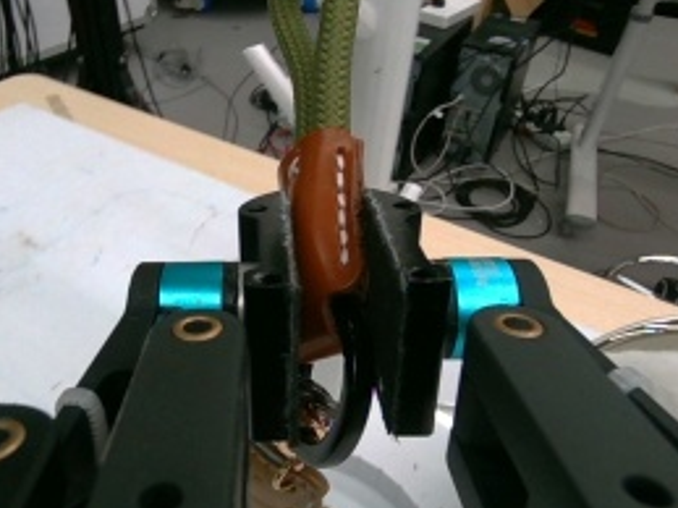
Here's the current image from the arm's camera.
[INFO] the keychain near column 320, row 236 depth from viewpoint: 104 millimetres.
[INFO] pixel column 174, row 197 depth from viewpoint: 403 millimetres.
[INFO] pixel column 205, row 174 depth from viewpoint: 428 millimetres.
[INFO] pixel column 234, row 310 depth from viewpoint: 88 millimetres.
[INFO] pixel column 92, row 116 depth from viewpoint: 508 millimetres.
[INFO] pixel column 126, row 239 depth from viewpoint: 363 millimetres.
